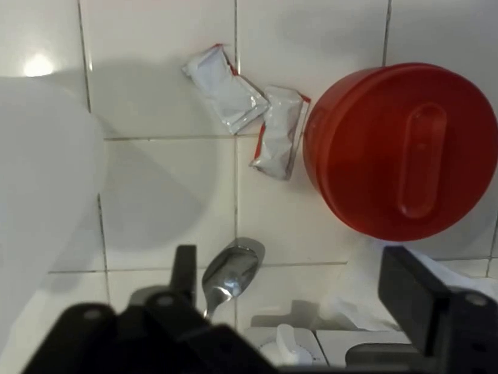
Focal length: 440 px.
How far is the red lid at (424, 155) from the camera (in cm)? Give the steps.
Actual size ≈ 11.3 cm
Opposite edges: (330, 136), (493, 169)
Apparent size = √((493 - 330)² + (169 - 136)²) = 166 px
Distance = focal length · actual size / apparent size = 440 · 11.3 / 166 = 30.0 cm
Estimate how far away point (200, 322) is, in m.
0.110
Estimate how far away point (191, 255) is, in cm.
15.2
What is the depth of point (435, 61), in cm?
33.2
